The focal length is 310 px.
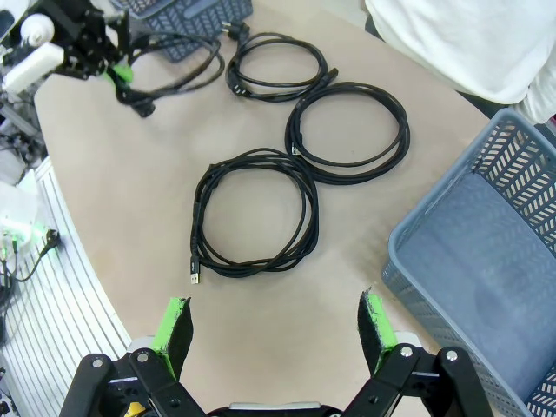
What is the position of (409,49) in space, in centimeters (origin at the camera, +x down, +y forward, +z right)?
(-26.5, 42.7, 21.3)

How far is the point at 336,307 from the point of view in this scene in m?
0.347

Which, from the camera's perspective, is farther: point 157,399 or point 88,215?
point 88,215

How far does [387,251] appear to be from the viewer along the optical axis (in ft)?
1.172

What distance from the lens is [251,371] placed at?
33.7 cm

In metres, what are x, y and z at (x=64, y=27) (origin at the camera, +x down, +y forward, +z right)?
(-0.194, 0.228, -0.221)

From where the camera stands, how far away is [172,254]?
0.402 metres

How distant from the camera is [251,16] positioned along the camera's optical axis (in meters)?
0.540

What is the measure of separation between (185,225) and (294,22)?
1.380 feet

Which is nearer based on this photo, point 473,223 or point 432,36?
point 473,223

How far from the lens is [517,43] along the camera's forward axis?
296 mm

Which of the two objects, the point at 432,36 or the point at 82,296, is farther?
the point at 82,296

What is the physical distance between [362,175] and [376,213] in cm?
5.1

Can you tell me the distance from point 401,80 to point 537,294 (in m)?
0.370

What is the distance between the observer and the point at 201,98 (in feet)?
1.582

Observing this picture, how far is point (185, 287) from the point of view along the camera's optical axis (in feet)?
1.260

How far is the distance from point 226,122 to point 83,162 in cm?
27.9

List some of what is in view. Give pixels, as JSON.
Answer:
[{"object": "held cable", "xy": [193, 75]}]
